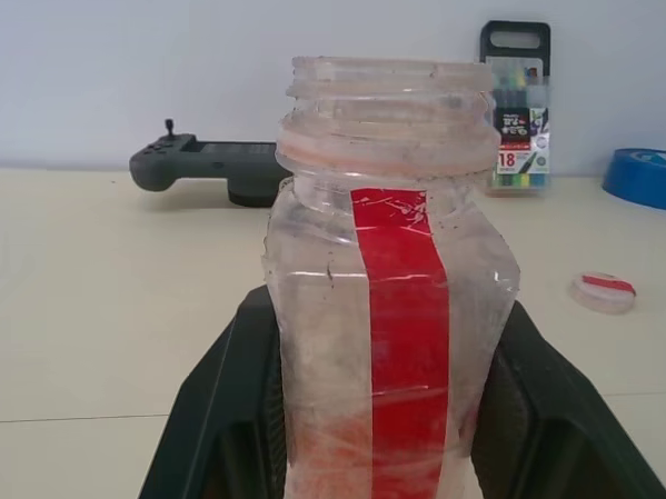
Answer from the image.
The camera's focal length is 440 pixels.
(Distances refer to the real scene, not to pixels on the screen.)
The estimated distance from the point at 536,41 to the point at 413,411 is 55.8 centimeters.
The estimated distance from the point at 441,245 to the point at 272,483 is 4.4 centimeters.
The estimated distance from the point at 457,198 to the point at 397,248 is 1.3 centimeters.
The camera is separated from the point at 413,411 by 6.6 centimeters.
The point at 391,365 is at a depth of 6.4 centimeters.
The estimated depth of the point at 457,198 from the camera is 6.8 centimeters.
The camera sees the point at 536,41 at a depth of 50.4 centimeters.
